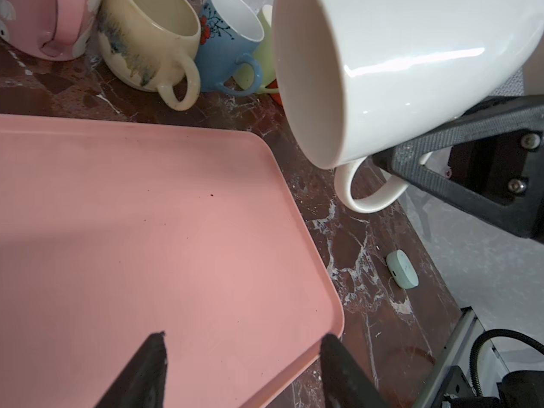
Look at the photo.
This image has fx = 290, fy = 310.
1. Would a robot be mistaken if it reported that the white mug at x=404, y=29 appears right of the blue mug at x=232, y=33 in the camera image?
no
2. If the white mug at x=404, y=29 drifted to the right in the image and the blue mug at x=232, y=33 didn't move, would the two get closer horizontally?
no
